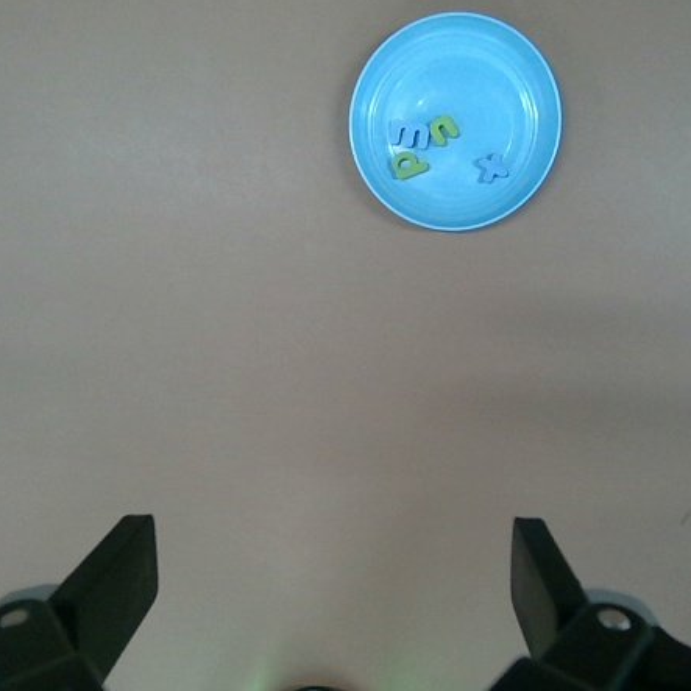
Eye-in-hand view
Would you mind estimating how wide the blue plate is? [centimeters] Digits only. 19.9
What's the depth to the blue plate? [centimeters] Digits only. 57.7
